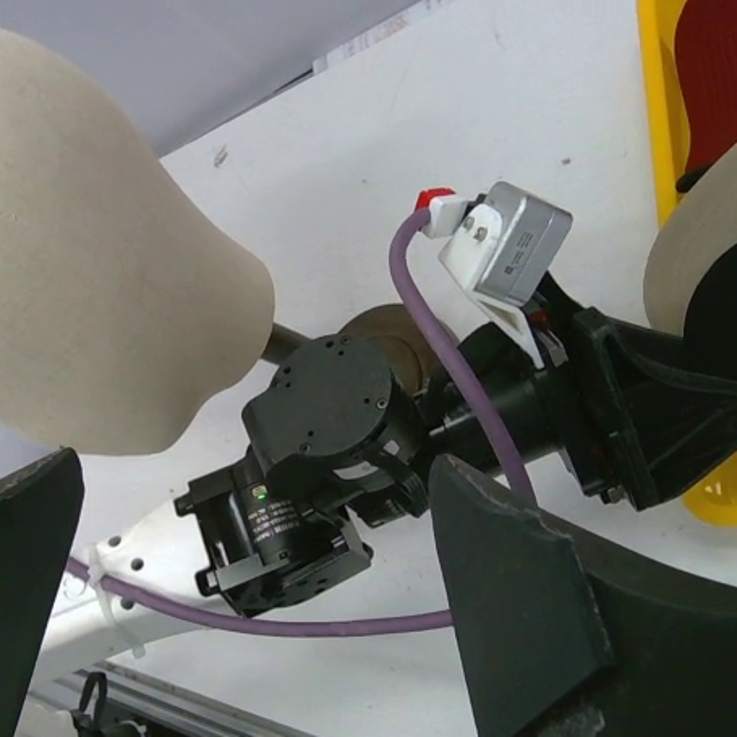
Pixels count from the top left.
[request] If the image centre were the origin and the x-axis pointed left, would the red cap at [732, 83]'s x value be positive or negative?
A) negative
B) positive
[reply] A)
[request] If a gradient fades the image to black at its bottom edge, which of the red cap at [732, 83] or the tan cap at [695, 258] would be dimmed more?
A) the tan cap
B) the red cap
[reply] A)
